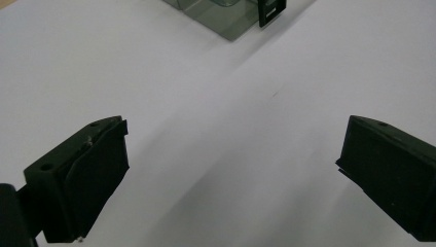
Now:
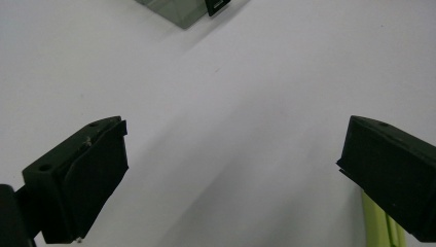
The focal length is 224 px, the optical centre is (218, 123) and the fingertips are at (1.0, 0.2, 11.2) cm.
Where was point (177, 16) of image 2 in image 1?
[220, 25]
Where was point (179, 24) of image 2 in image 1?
[223, 34]
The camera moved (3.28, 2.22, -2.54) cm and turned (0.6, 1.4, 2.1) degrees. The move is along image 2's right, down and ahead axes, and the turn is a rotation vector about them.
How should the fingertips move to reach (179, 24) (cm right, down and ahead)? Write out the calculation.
Same point in image 1: (223, 34)
Lens distortion: small
Corrected for the turn = (223, 34) rotated by (-0.6, -1.4, -2.1) degrees = (214, 37)
Disparity in x = 214 - 179 = 35 px
Pixels from centre = 214 - 218 = -4 px
Depth = (focal length · move right - pixels from centre · move ahead) / disparity = (224 · 3.28 - (-4) · (-2.54)) / 35 = (734.72 - 10.16) / 35 = 724.56 / 35 = 20.7 cm
Right of the camera ≈ -3.6 cm
Down from the camera ≈ -9.3 cm
From the fingertips = (right, down, depth) - fingertips = (-3.6, -9.3, 20.7) - (1.0, 0.2, 11.2) = (-4.6, -9.5, 9.5) cm
If I closed now, would that point be between the fingertips? no
